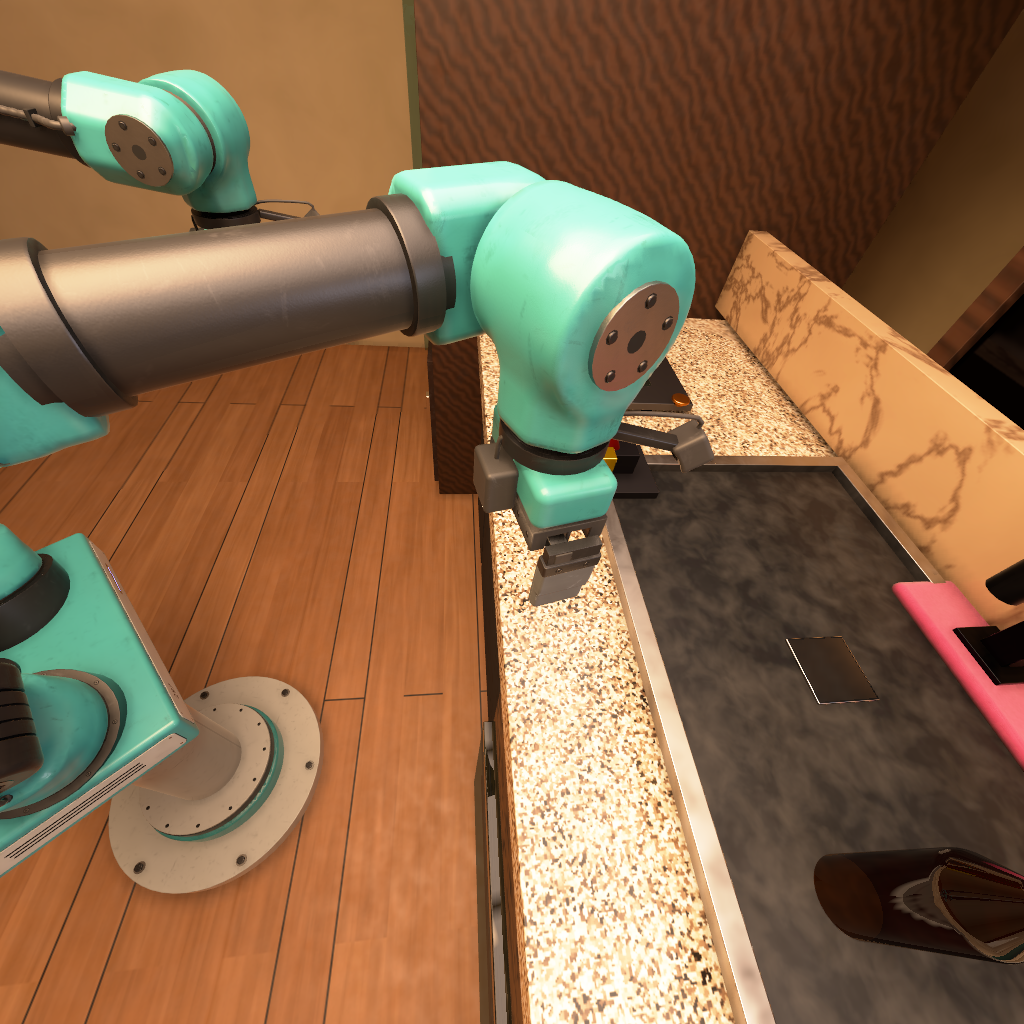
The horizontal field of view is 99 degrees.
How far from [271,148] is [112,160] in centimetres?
233.8

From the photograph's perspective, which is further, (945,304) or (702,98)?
(945,304)

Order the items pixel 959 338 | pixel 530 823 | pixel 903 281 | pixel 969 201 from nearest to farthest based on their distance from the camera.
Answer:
pixel 530 823
pixel 959 338
pixel 969 201
pixel 903 281

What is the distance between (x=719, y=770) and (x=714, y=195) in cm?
143.0

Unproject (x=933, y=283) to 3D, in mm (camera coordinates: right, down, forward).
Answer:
(2193, -1189, 2251)

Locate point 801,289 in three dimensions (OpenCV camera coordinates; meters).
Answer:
(0.739, -0.568, 1.105)

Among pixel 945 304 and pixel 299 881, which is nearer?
pixel 299 881

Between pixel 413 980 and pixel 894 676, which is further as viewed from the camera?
pixel 413 980

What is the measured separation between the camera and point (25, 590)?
2.266 ft

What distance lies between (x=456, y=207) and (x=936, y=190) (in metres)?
3.374

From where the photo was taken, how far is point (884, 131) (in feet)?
3.755

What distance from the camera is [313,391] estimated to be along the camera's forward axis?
8.185ft

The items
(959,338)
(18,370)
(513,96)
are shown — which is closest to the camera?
(18,370)

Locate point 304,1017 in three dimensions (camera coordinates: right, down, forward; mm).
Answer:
(-482, 1173, 1004)

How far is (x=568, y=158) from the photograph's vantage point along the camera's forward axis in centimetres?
113.1

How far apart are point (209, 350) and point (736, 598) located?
2.557ft

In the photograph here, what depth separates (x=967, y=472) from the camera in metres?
0.748

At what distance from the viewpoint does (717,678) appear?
25.17 inches

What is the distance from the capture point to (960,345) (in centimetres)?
86.1

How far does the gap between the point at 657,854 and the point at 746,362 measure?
4.091 feet

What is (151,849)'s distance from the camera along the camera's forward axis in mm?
1132

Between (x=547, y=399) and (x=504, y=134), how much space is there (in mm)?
1246

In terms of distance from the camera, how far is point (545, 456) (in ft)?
0.807
